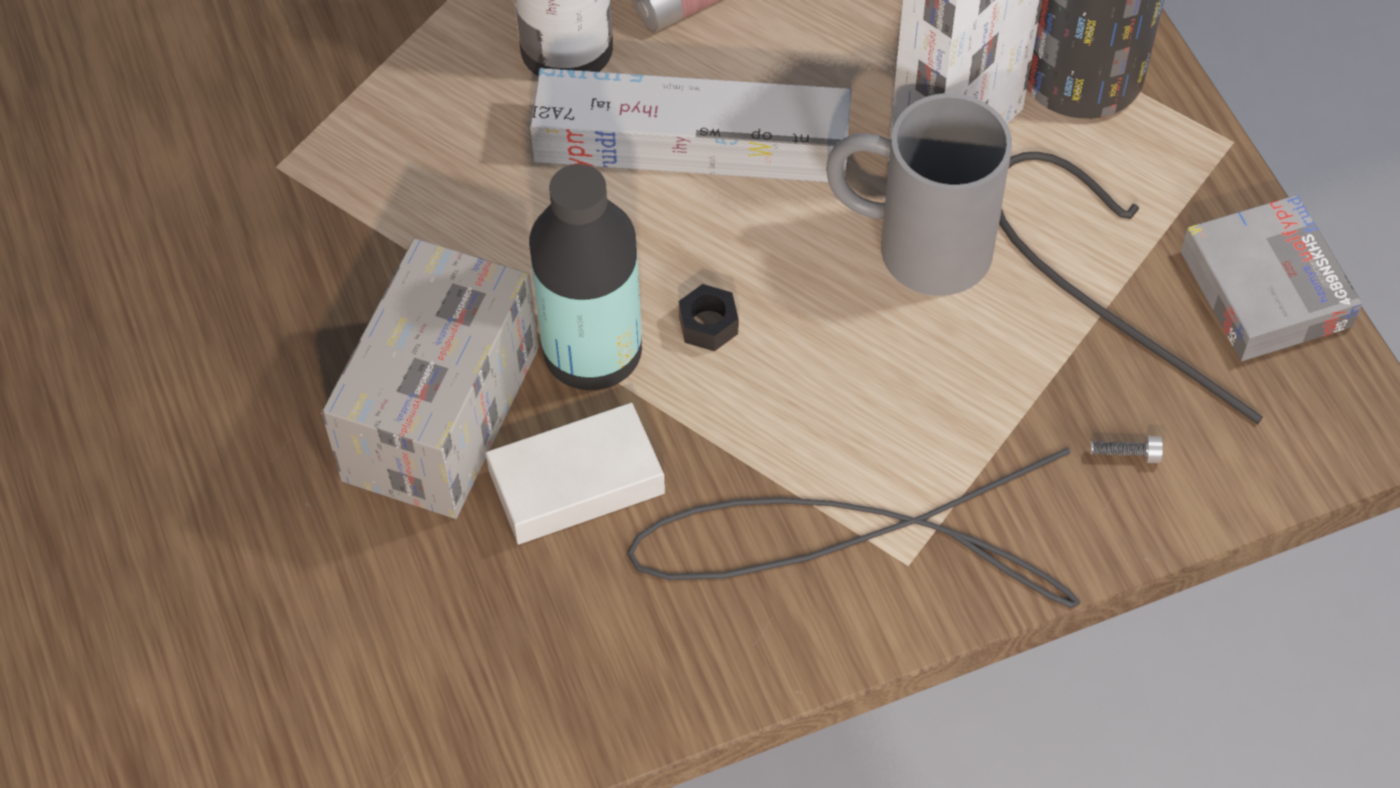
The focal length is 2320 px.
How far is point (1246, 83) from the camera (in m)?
2.565
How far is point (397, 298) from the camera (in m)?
1.269
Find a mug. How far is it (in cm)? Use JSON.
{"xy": [925, 213], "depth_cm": 129.4}
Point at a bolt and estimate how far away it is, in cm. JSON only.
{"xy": [1129, 448], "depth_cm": 129.2}
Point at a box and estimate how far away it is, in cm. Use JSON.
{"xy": [1270, 277], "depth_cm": 133.2}
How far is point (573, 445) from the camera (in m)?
1.282
